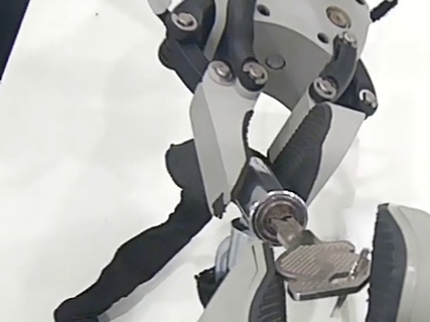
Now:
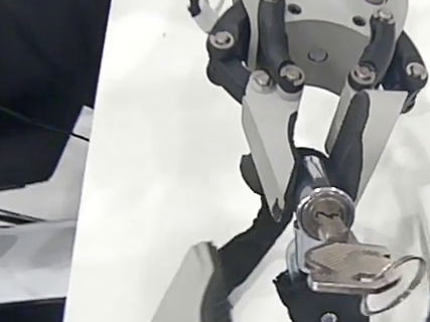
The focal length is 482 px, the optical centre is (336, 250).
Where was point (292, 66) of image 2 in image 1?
[255, 64]
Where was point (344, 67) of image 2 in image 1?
[303, 79]
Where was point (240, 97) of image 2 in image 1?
[193, 84]
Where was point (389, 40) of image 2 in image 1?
[350, 62]
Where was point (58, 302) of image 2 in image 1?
out of view
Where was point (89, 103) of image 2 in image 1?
out of view
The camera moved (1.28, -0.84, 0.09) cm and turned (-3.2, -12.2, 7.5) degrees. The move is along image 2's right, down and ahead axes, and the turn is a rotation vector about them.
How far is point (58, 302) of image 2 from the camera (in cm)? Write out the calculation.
In image 1: out of view, so can't triangulate
Depth by eye ≈ 65.3 cm
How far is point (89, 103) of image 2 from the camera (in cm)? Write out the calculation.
In image 1: out of view, so can't triangulate
Depth by eye ≈ 60.8 cm
